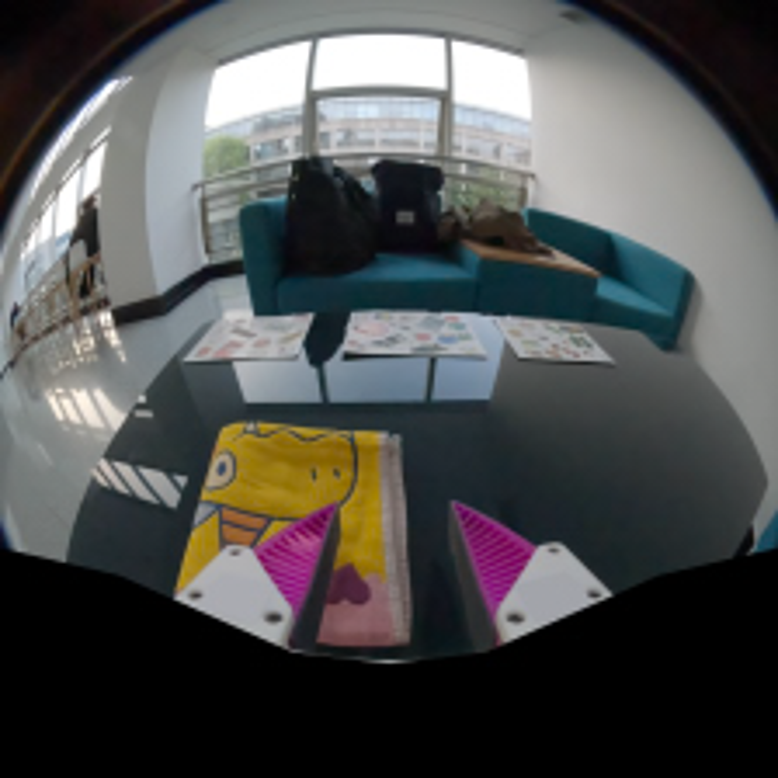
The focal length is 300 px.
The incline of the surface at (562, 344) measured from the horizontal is 0°.
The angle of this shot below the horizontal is 38°.
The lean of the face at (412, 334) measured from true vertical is 89°.
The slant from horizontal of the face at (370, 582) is 8°.
